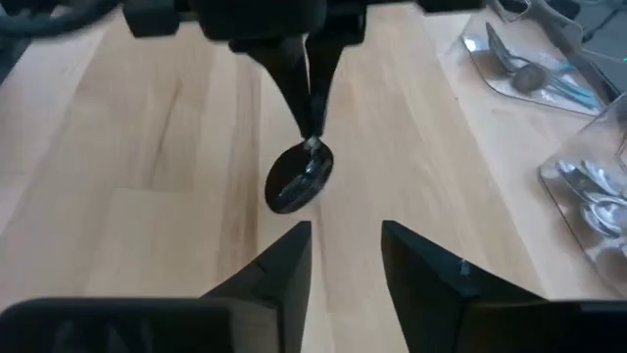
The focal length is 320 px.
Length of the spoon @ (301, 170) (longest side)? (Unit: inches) 2.1 in
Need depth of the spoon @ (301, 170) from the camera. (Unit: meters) 0.191 m
